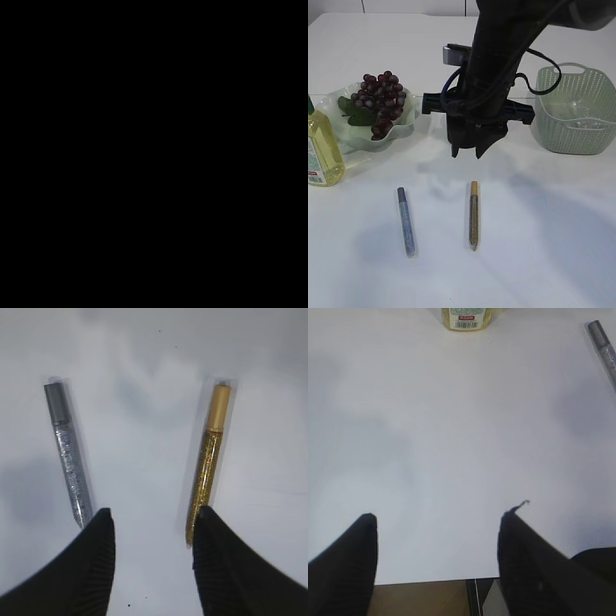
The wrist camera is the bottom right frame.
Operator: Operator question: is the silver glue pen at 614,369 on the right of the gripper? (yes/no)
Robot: Yes.
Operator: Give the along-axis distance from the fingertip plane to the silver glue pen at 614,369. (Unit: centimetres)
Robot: Something like 28.1cm.
